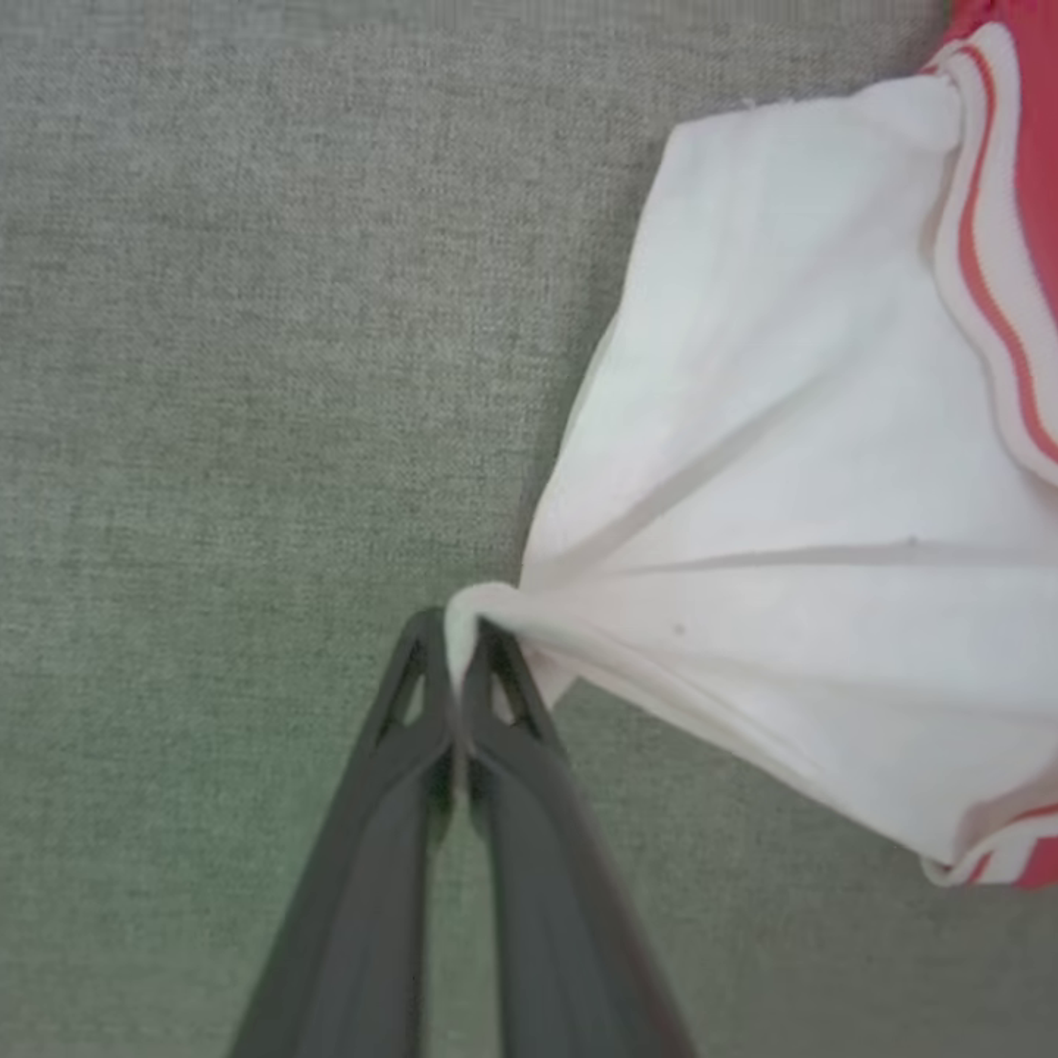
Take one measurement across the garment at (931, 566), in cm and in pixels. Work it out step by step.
Actual span ~ 14.2 cm
Opposite edges: (931, 63), (931, 870)
Span in the image = 870 - 63 = 807 px
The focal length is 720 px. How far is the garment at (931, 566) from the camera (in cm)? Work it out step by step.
Depth = focal length * actual span / span in the image = 720 * 14.2 / 807 = 12.7 cm
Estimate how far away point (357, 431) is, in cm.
11.8
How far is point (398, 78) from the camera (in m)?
0.119
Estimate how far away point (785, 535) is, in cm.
11.7
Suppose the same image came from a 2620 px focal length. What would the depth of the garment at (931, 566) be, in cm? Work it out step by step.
Depth = focal length * actual span / span in the image = 2620 * 14.2 / 807 = 46.1 cm
